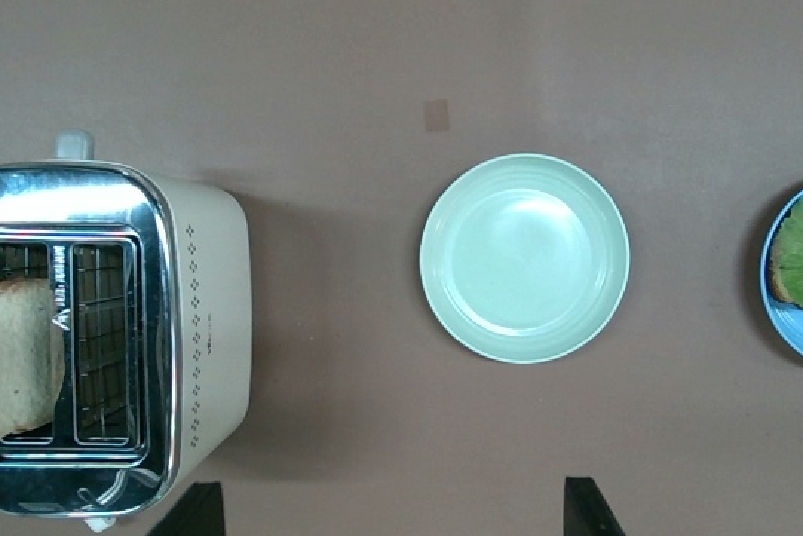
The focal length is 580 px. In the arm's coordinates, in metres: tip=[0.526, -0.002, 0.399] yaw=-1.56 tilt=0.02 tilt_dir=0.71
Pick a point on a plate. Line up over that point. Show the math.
Plate: pixel (526, 247)
Spot straight below the gripper: (428, 306)
Error right in the image: about 0.097 m
Error up in the image: about 0.058 m
Image right, in the arm's axes = (cos(yaw), sin(yaw)) = (cos(-1.56), sin(-1.56)) = (0.011, -1.000)
Image up, in the arm's axes = (-sin(yaw), cos(yaw)) = (1.000, 0.011)
Move = error right * image right + error up * image up = 0.097 * (0.011, -1.000) + 0.058 * (1.000, 0.011) = (0.059, -0.096) m
Target = tip + move = (0.526, -0.002) + (0.059, -0.096) = (0.585, -0.098) m
Distance to move = sqrt(0.059^2 + (-0.096)^2) = 0.113 m
Lined up already (within 0.02 m)? 0.113 >= 0.02, so no
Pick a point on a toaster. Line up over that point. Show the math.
Toaster: pixel (140, 253)
Spot straight below the gripper: (428, 306)
Error right in the image: about -0.190 m
Error up in the image: about 0.063 m
Image right, in the arm's axes = (cos(yaw), sin(yaw)) = (cos(-1.56), sin(-1.56)) = (0.011, -1.000)
Image up, in the arm's axes = (-sin(yaw), cos(yaw)) = (1.000, 0.011)
Move = error right * image right + error up * image up = -0.190 * (0.011, -1.000) + 0.063 * (1.000, 0.011) = (0.061, 0.191) m
Target = tip + move = (0.526, -0.002) + (0.061, 0.191) = (0.587, 0.189) m
Distance to move = sqrt(0.061^2 + 0.191^2) = 0.201 m
Lined up already (within 0.02 m)? 0.201 >= 0.02, so no
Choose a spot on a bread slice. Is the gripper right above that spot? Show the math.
Bread slice: pixel (8, 342)
Spot straight below the gripper: (428, 306)
Error right in the image: about -0.271 m
Error up in the image: about 0.007 m (as if seen from straight overhead; perspective puts the point's pixel below the landing spot)
Image right, in the arm's axes = (cos(yaw), sin(yaw)) = (cos(-1.56), sin(-1.56)) = (0.011, -1.000)
Image up, in the arm's axes = (-sin(yaw), cos(yaw)) = (1.000, 0.011)
Move = error right * image right + error up * image up = -0.271 * (0.011, -1.000) + 0.007 * (1.000, 0.011) = (0.004, 0.271) m
Target = tip + move = (0.526, -0.002) + (0.004, 0.271) = (0.530, 0.269) m
Distance to move = sqrt(0.004^2 + 0.271^2) = 0.271 m
Lined up (within 0.02 m)? 0.271 >= 0.02, so no
